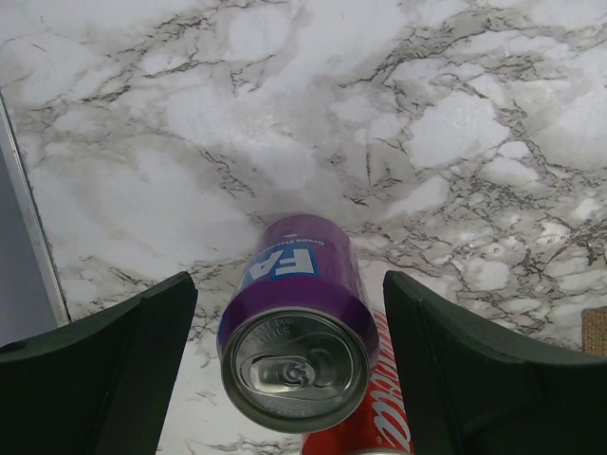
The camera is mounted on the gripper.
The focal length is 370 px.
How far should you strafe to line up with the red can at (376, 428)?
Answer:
0.035 m right
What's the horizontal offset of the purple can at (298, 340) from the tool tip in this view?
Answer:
0.004 m right
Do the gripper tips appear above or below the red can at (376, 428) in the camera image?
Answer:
above
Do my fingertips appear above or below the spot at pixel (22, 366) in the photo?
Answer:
above
